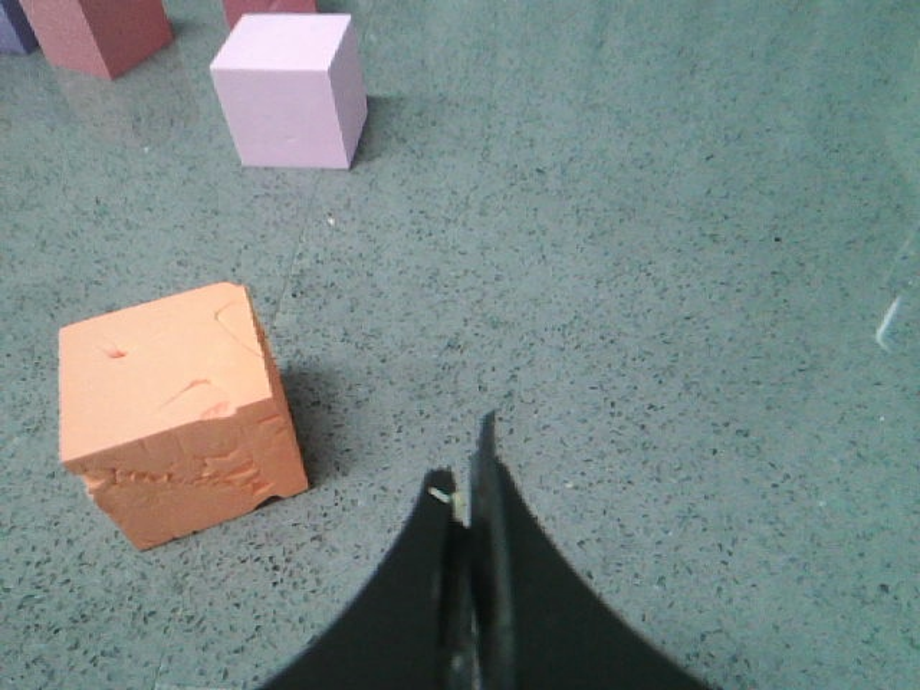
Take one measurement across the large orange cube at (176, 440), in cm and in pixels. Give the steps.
Real size ~ 8.2 cm
Endpoints: (138, 306), (201, 527)
Apparent size = sqrt((201 - 138)**2 + (527 - 306)**2) = 230 px
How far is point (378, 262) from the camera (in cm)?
35.1
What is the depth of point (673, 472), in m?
0.266
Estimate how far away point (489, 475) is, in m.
0.107
